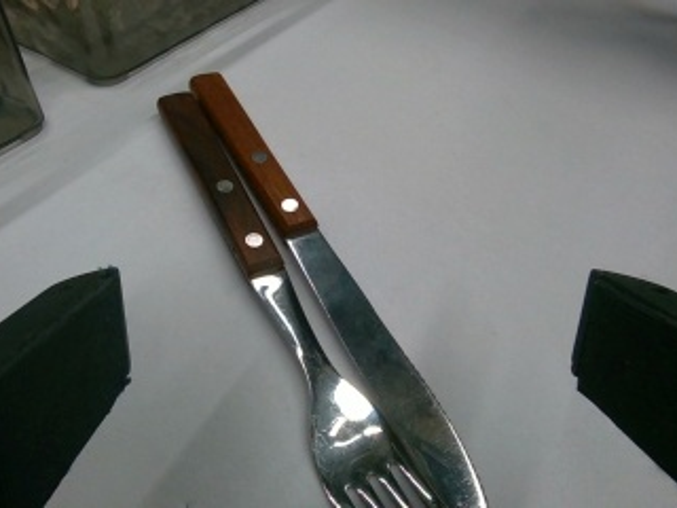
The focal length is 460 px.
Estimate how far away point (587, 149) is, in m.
0.218
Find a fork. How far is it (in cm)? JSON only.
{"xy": [367, 479], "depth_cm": 11.3}
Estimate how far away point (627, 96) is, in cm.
25.5
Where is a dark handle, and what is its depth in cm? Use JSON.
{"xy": [250, 244], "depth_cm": 14.7}
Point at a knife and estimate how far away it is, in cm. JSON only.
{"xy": [403, 398], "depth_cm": 12.5}
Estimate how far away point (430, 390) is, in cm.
12.7
